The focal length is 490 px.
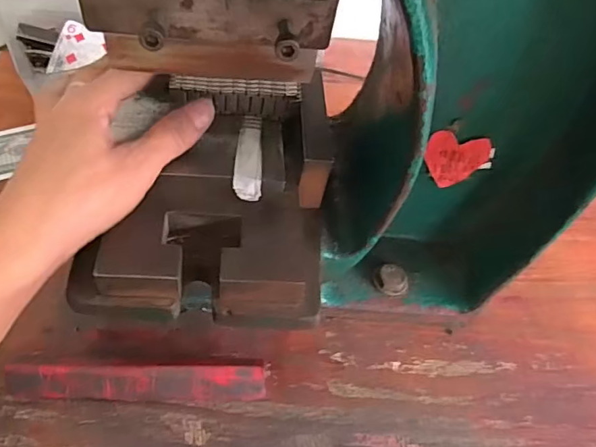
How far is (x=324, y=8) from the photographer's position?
0.199 m

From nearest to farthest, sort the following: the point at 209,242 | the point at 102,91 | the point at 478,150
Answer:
the point at 102,91 → the point at 209,242 → the point at 478,150

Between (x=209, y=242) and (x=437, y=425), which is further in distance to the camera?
(x=437, y=425)

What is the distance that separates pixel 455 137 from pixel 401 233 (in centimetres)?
9.4

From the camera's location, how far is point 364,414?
1.019ft

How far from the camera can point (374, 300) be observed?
0.339 meters

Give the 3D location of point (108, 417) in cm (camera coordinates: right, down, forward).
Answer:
(-11.3, 11.6, 28.6)

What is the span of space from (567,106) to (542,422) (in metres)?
0.197

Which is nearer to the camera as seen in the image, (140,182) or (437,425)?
(140,182)

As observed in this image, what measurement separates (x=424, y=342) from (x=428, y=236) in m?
0.074

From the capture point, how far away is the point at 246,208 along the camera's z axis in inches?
10.33

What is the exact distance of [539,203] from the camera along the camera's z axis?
0.312 metres

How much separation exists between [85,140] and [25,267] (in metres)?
0.063

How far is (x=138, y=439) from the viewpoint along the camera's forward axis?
0.282m

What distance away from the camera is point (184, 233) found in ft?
0.886

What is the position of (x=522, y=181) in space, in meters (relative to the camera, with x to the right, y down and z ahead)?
(0.139, -0.026, 0.315)

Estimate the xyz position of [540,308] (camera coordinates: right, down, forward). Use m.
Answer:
(0.181, 0.063, 0.381)

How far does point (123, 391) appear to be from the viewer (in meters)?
0.283

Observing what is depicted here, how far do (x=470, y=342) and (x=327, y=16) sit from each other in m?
0.250

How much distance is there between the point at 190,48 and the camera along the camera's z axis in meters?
0.228

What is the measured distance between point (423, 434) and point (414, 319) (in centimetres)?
7.3

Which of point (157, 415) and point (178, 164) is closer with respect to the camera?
point (178, 164)

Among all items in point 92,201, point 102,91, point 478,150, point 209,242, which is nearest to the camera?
point 92,201
